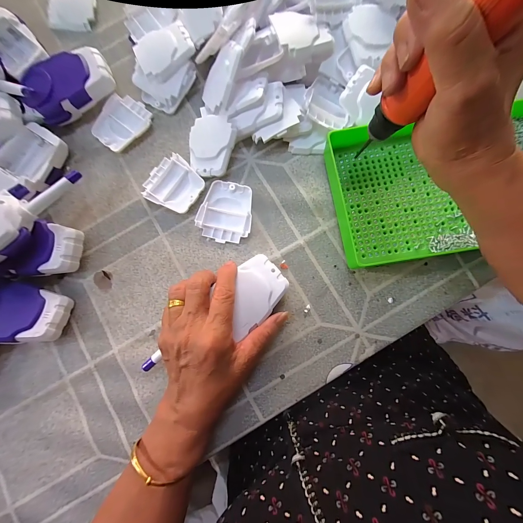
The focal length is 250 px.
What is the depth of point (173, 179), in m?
0.28
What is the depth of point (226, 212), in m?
0.28
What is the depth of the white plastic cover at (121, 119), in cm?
29.6
